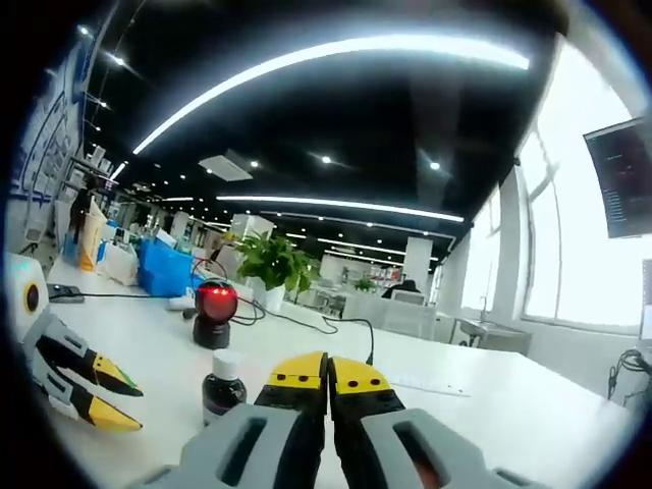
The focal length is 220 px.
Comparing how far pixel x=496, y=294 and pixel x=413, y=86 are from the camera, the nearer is pixel x=413, y=86.
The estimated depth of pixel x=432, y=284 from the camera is 17.2 ft.
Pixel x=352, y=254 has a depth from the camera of 16.6 ft.
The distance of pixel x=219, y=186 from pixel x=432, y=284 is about 19.6 ft.
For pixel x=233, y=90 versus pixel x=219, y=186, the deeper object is pixel x=219, y=186.
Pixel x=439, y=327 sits 7.8 ft from the camera.
